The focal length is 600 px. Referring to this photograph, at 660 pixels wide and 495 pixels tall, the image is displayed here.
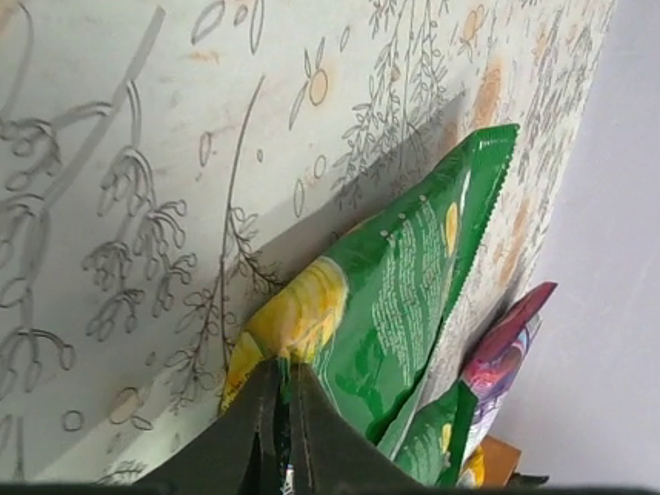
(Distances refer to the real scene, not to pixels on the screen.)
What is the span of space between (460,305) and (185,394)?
244 millimetres

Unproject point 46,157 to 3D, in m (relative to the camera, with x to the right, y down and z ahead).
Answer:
(-0.045, -0.014, 0.093)

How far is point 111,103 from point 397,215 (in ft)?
0.334

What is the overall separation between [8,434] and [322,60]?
108mm

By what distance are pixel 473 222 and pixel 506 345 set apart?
22.5cm

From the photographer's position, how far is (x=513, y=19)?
0.262 m

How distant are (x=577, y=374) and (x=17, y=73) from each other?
621 mm

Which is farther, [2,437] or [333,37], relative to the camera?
[333,37]

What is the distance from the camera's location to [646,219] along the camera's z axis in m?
0.513

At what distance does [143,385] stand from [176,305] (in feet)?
0.065

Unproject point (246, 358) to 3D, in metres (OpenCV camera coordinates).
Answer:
(-0.021, 0.028, 0.148)

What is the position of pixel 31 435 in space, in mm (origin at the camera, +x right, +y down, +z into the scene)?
(-57, 36, 107)

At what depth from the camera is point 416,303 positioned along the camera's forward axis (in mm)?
194

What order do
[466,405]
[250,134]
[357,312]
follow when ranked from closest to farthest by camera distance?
[250,134] → [357,312] → [466,405]

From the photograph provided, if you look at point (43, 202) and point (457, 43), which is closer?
point (43, 202)

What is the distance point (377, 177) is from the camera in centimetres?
20.0

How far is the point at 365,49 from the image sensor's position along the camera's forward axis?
0.166m

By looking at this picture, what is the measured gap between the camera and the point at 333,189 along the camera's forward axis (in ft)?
0.579

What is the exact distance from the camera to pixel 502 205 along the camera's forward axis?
366 millimetres

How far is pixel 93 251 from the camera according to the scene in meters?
0.107

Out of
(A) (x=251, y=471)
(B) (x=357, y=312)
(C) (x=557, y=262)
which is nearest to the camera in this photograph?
(A) (x=251, y=471)

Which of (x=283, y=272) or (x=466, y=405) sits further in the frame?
(x=466, y=405)

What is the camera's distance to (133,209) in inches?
4.41
